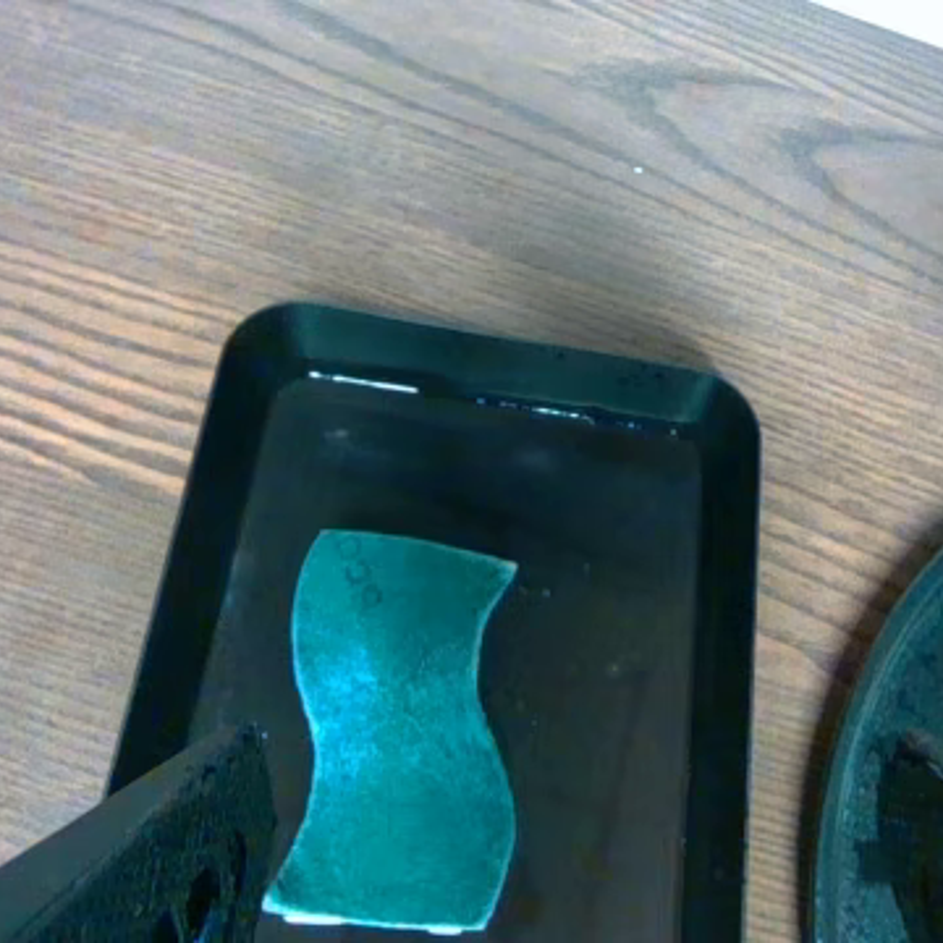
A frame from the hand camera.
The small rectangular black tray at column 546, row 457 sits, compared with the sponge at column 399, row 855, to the right in the photo.
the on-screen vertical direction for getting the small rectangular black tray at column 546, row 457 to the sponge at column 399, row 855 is down
